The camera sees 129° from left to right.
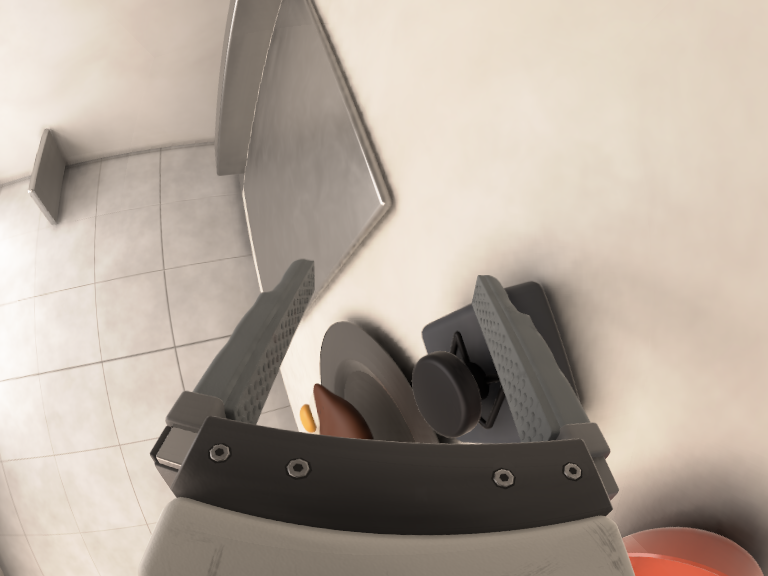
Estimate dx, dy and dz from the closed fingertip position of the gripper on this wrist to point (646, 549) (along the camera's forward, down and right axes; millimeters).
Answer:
(-80, 121, 113)

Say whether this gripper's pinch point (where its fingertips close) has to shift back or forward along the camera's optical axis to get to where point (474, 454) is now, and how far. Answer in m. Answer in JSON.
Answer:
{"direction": "back", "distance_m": 0.110}

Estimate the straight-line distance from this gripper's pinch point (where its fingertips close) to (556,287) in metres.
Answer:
0.094

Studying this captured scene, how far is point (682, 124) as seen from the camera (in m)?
0.095

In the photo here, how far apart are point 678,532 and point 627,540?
0.094 ft

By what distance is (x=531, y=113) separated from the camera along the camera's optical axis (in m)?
0.166

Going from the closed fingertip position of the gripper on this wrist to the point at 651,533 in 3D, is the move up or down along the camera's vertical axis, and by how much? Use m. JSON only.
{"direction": "down", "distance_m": 0.126}

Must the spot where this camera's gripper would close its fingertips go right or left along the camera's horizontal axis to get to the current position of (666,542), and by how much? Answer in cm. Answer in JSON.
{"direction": "right", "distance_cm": 12.4}

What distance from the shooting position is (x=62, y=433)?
2.414 ft

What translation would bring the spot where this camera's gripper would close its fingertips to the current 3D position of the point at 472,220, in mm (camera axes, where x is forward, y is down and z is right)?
(59, -44, 56)

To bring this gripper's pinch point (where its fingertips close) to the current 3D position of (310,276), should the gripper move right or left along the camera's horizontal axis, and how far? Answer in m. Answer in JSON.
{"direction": "left", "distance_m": 0.039}

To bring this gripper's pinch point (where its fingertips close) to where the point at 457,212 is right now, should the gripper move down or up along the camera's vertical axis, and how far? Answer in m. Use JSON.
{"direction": "up", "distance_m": 0.052}

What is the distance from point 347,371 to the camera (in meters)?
0.472

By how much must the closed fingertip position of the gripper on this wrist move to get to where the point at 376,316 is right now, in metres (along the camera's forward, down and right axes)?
(0.213, 0.035, -0.014)

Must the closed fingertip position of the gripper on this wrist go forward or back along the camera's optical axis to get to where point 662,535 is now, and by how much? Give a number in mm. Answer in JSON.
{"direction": "back", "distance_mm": 75}

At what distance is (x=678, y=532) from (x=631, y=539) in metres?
0.026

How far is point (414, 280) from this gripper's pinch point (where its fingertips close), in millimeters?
137

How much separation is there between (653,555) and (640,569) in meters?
0.081

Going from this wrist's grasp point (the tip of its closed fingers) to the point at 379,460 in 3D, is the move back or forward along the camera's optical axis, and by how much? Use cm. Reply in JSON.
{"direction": "back", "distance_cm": 11.2}

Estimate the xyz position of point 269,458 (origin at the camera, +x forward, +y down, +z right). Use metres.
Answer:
(0.053, 0.031, -0.021)
